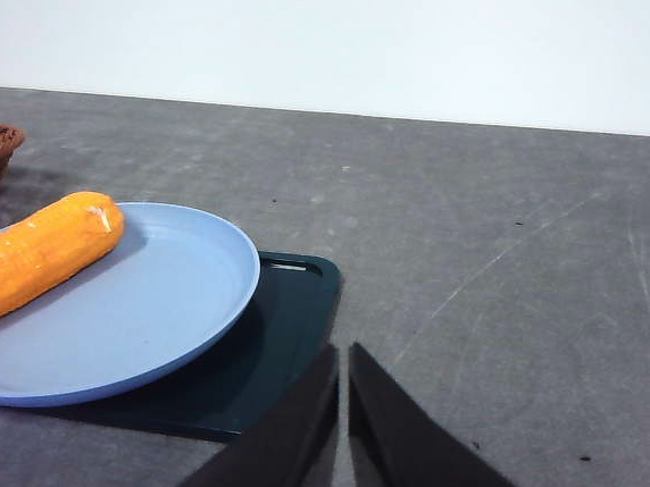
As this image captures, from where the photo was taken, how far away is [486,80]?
64.9 centimetres

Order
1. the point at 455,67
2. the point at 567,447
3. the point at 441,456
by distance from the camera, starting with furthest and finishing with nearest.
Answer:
the point at 455,67 → the point at 567,447 → the point at 441,456

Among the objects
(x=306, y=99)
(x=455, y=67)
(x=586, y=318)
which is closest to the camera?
(x=586, y=318)

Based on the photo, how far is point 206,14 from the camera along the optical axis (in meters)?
0.68

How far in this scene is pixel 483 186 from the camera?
1.689 feet

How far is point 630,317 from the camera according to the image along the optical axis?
341 millimetres

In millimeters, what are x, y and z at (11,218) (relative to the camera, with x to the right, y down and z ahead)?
(-262, -21, 439)

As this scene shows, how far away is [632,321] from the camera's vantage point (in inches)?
13.30

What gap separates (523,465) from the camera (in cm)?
24.5

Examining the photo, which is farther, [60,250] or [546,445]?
[60,250]

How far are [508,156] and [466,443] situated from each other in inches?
16.50

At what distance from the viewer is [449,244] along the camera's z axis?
0.42m

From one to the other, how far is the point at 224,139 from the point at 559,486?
0.50 m

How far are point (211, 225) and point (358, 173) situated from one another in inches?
8.12

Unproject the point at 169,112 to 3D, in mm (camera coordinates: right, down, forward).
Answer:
(-210, -177, 700)

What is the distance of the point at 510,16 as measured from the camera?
0.61 metres

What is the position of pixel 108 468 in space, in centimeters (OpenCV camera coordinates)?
(-9.9, 10.4, 24.2)

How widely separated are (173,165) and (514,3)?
0.44m

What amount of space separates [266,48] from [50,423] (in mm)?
549

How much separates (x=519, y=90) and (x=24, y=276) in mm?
585

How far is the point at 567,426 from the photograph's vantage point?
0.27m

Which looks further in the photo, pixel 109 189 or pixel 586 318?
pixel 109 189

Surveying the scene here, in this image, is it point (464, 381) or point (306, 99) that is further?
point (306, 99)
